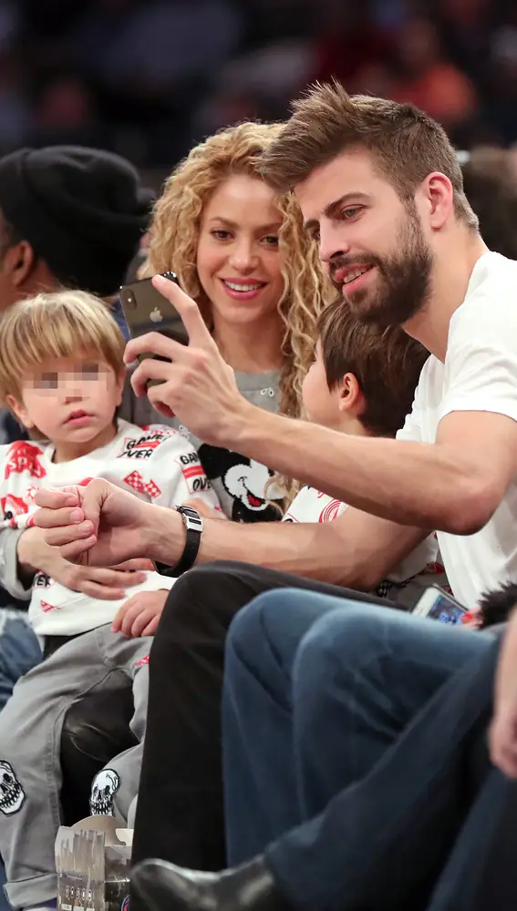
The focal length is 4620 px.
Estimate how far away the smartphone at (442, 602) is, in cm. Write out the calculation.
Opposite edges: (419, 598), (462, 621)
Actual size across the view ≈ 5.0 cm
Apparent size = √((462 − 419)² + (621 − 598)²) = 49 px
Depth = focal length × actual size ÷ apparent size = 4620 × 5.0 ÷ 49 = 471.4 cm
